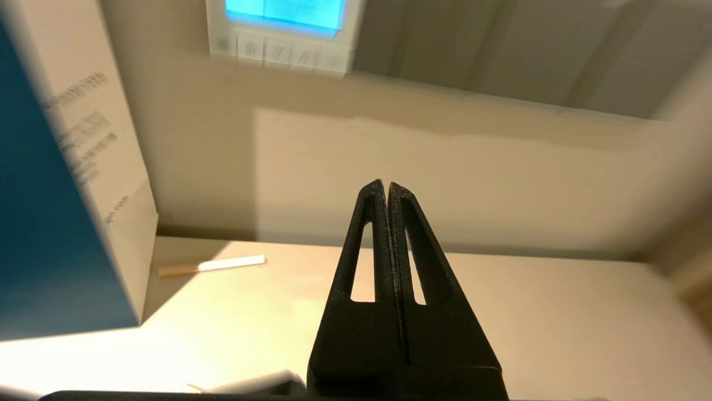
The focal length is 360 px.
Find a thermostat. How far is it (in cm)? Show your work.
Pixel: (285, 25)
Edges: (209, 37), (357, 37)
Apparent size = 357 - 209 = 148 px
True size ≈ 9.0 cm
Distance from the camera = focal length * true size / apparent size = 360 * 9.0 / 148 = 21.9 cm
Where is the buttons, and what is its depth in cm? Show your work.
Pixel: (278, 53)
Edges: (276, 67), (279, 38)
Apparent size = sqrt((279 - 276)^2 + (67 - 38)^2) = 29 px
True size ≈ 1.7 cm
Distance from the camera = focal length * true size / apparent size = 360 * 1.7 / 29 = 21.1 cm
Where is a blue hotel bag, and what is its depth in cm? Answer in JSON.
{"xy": [55, 184], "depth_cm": 17.0}
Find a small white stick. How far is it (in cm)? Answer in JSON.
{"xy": [222, 265], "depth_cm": 31.7}
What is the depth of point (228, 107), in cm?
27.2
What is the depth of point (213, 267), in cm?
31.5
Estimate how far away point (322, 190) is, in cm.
34.5
